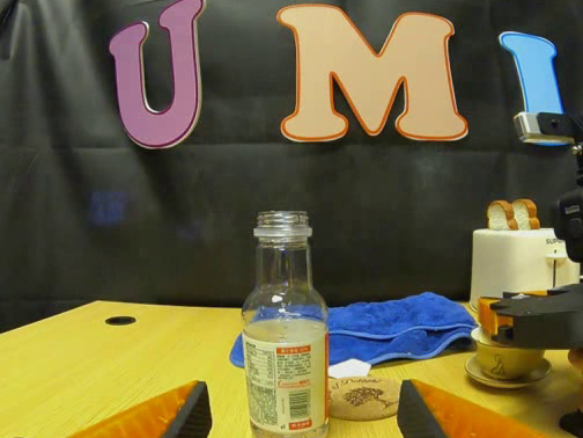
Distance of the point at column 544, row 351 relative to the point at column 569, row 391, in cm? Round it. 6 centimetres
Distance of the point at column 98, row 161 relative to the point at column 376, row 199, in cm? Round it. 54 centimetres
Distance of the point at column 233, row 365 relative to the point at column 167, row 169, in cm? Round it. 42 centimetres
